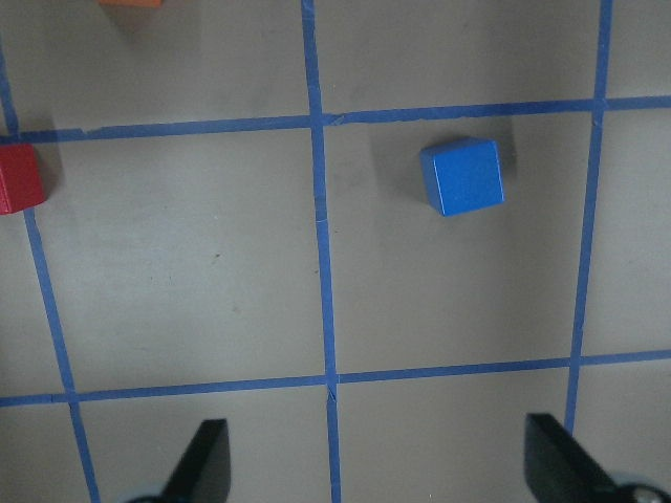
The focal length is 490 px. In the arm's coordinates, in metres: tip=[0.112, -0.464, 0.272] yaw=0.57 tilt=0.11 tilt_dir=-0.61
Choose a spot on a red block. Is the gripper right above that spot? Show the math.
Red block: pixel (22, 193)
Going straight down, the gripper lands at: (338, 251)
Gap right in the image ≈ -0.245 m
Gap up in the image ≈ 0.060 m
Image right, in the arm's axes = (cos(yaw), sin(yaw)) = (cos(0.57), sin(0.57)) = (0.842, 0.540)
Image up, in the arm's axes = (-sin(yaw), cos(yaw)) = (-0.540, 0.842)
Move = gap right · image right + gap up · image up = -0.245 · (0.842, 0.540) + 0.060 · (-0.540, 0.842) = (-0.239, -0.082) m
Goal = tip + move = (0.112, -0.464) + (-0.239, -0.082) = (-0.127, -0.546) m
Distance to move = √((-0.239)² + (-0.082)²) = 0.253 m
Lined up (within 0.02 m)? 0.253 ≥ 0.02, so no
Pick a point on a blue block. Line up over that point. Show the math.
Blue block: pixel (462, 170)
Going straight down, the gripper lands at: (338, 251)
Gap right in the image ≈ 0.093 m
Gap up in the image ≈ 0.071 m
Image right, in the arm's axes = (cos(yaw), sin(yaw)) = (cos(0.57), sin(0.57)) = (0.842, 0.540)
Image up, in the arm's axes = (-sin(yaw), cos(yaw)) = (-0.540, 0.842)
Move = gap right · image right + gap up · image up = 0.093 · (0.842, 0.540) + 0.071 · (-0.540, 0.842) = (0.040, 0.110) m
Goal = tip + move = (0.112, -0.464) + (0.040, 0.110) = (0.152, -0.354) m
Distance to move = √(0.040² + 0.110²) = 0.117 m
Lined up to begin with (within 0.02 m)? 0.117 ≥ 0.02, so no
